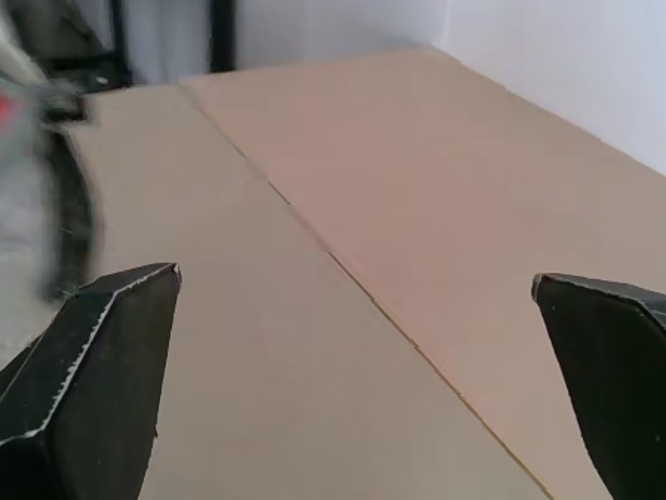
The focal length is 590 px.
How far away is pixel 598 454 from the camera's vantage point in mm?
86

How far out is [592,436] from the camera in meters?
0.087

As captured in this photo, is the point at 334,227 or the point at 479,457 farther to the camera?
the point at 334,227

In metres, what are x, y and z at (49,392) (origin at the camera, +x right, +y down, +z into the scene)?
(-0.030, 0.015, 0.061)

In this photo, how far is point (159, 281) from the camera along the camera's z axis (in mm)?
92

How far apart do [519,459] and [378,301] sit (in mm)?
139

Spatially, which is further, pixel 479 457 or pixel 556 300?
pixel 479 457

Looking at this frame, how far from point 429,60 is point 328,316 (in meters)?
0.586

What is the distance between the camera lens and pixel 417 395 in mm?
361

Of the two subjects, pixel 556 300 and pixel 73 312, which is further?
pixel 556 300

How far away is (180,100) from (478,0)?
409 mm

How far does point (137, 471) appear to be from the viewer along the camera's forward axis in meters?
0.080

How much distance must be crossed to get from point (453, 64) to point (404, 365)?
1.996ft

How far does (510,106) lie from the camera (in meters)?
0.761

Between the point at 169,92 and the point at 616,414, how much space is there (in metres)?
0.669

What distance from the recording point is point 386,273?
449mm

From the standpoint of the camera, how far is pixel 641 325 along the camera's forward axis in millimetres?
76

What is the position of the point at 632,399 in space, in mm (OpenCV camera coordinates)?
(39, 20, 78)

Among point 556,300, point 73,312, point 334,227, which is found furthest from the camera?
point 334,227

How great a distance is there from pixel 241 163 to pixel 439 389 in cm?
29.6

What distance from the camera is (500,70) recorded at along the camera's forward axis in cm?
75.7

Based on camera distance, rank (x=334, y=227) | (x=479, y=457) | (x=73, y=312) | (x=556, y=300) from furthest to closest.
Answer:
(x=334, y=227) → (x=479, y=457) → (x=556, y=300) → (x=73, y=312)

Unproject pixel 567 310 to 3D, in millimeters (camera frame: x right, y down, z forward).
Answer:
(37, 10, 94)
